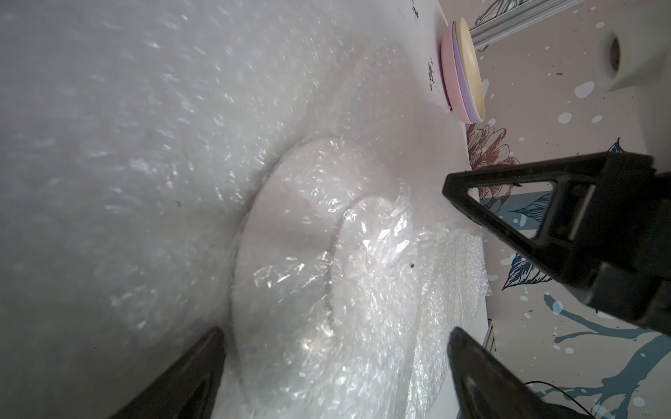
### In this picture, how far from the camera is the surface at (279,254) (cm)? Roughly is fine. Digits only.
12

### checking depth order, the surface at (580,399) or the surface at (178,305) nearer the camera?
surface at (178,305)

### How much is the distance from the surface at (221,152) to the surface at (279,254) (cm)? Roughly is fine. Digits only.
5

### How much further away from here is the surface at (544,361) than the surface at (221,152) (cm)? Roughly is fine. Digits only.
45

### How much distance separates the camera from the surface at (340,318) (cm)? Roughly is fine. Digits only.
14

